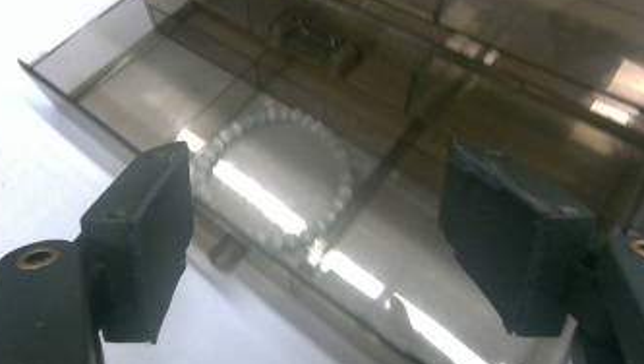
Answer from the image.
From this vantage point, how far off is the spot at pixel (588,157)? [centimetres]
11.8
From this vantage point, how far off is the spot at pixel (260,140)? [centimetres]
18.2
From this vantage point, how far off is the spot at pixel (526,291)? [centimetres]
8.0
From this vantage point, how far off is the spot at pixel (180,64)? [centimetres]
20.5
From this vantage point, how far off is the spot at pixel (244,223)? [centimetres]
16.1
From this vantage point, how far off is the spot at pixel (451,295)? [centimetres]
15.0
